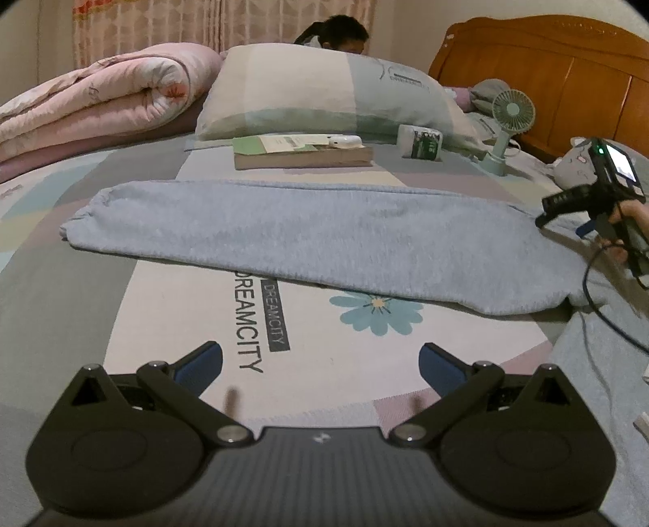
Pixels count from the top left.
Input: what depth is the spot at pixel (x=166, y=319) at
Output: about 0.206 m
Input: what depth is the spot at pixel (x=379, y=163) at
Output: about 0.515 m
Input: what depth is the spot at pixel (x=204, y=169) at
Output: about 0.453 m
